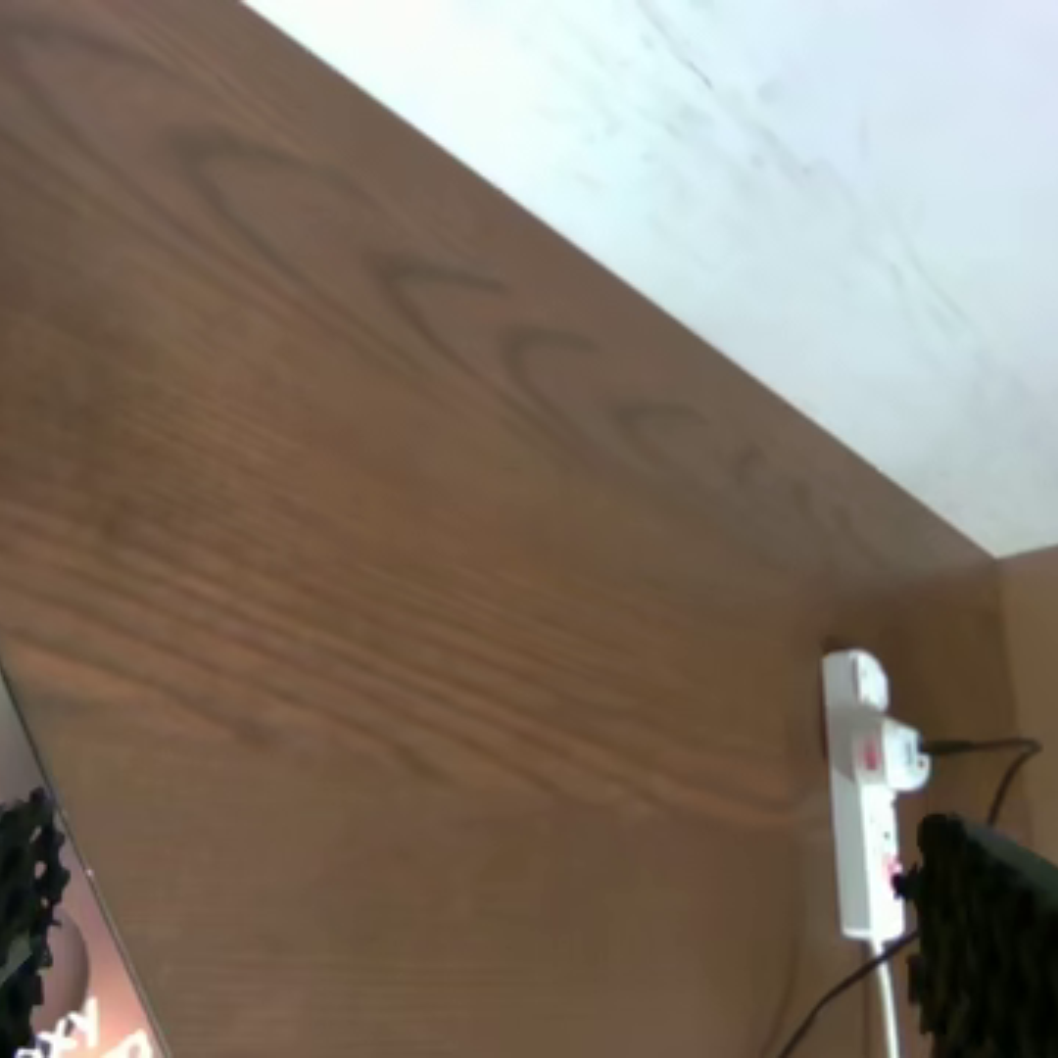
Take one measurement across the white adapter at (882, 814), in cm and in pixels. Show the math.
Physical span: about 20.5 cm
Endpoints: (870, 657), (893, 938)
Span in the image = sqrt((893 - 870)^2 + (938 - 657)^2) = 282 px
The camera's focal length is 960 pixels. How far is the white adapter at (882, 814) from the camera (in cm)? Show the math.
Depth = focal length * physical span / span in the image = 960 * 20.5 / 282 = 69.8 cm
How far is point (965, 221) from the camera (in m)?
0.601
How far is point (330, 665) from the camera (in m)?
0.421
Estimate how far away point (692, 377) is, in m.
0.711
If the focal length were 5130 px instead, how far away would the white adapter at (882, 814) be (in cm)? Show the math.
Depth = focal length * physical span / span in the image = 5130 * 20.5 / 282 = 372.9 cm
